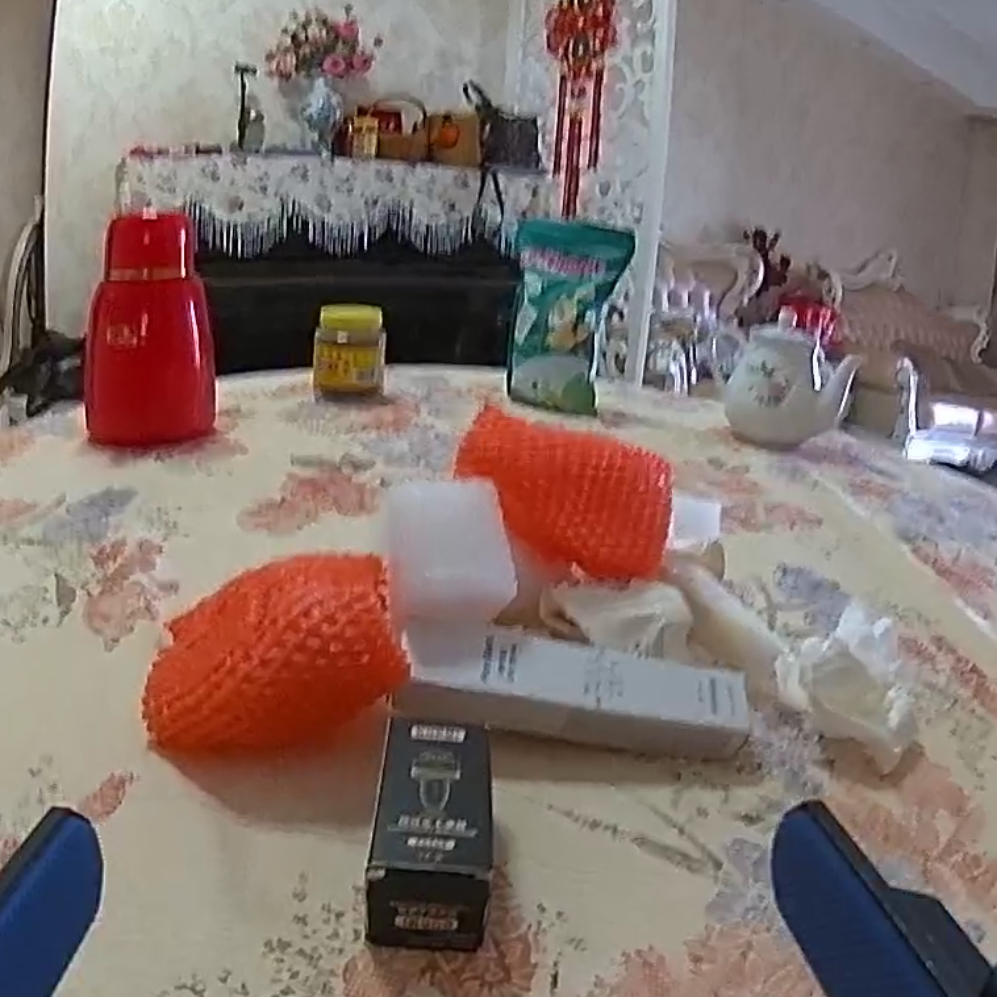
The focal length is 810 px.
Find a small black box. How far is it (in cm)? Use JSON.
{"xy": [430, 835], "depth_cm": 24.3}
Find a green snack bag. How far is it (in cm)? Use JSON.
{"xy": [564, 336], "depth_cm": 93.2}
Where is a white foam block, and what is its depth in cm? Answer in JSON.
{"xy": [450, 553], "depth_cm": 35.4}
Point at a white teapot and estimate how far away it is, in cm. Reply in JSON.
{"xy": [785, 388], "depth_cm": 87.4}
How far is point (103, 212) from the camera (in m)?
2.379
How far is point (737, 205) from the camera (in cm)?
362.0
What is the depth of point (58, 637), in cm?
41.2
